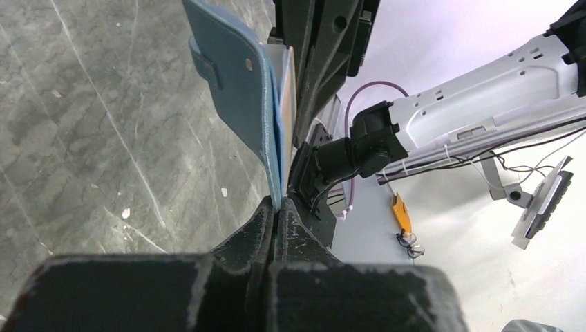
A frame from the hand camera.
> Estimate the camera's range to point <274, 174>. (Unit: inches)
5.1 inches
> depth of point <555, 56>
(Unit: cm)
31.4 centimetres
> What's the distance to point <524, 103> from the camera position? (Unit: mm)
346 millimetres
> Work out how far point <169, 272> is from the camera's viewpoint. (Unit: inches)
1.3 inches
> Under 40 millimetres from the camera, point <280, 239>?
No
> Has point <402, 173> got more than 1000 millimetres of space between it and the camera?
No
